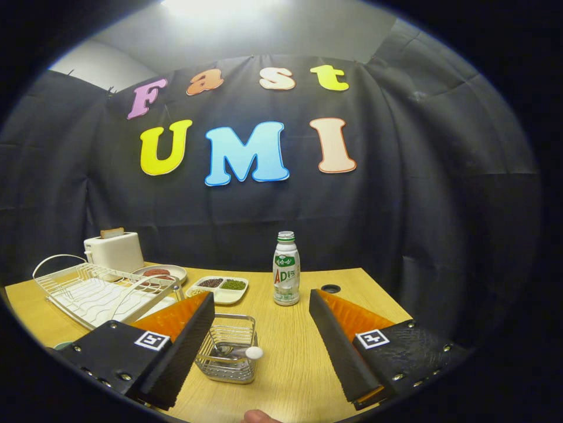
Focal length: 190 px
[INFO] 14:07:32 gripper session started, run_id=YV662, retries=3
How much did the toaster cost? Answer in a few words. Can't tell from the photo.
Work out whether the surface at (x=160, y=97) or the surface at (x=109, y=237) is the more distant one. Reply in plain English. Comparing how far the surface at (x=160, y=97) and the surface at (x=109, y=237) are from the camera, the farther is the surface at (x=160, y=97).
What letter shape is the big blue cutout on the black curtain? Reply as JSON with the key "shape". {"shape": "M"}
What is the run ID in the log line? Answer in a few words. YV662
Work out how far the surface at (x=274, y=150) is from the green-labelled bottle at (x=286, y=269). (in centimeters) Reply in plain English. From the surface at (x=274, y=150) to the green-labelled bottle at (x=286, y=269) it is 55.7 cm.
How much is the distance from the surface at (x=109, y=237) to the surface at (x=341, y=261)? (in centimeters) Reply in plain English. The distance of the surface at (x=109, y=237) from the surface at (x=341, y=261) is about 90.0 cm.
Which is the more faraway one, the green-labelled bottle at (x=286, y=269) or the surface at (x=180, y=161)? Reply in plain English. Of the green-labelled bottle at (x=286, y=269) and the surface at (x=180, y=161), the one farther from the camera is the surface at (x=180, y=161).
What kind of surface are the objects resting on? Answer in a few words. A light wooden table.
